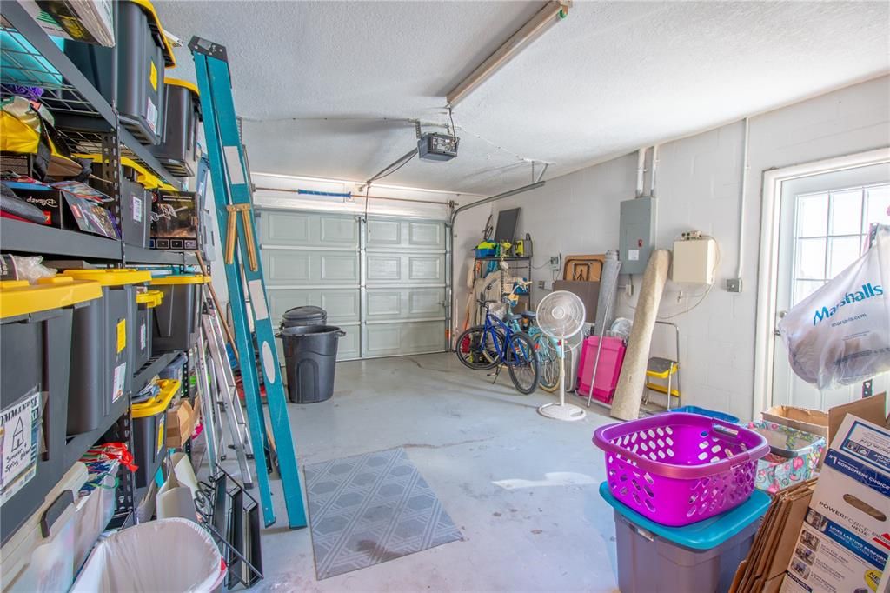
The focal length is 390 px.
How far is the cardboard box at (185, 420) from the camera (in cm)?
172.4
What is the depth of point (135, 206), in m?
1.31
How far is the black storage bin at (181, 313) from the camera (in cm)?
164.5
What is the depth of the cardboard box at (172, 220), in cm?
171.6
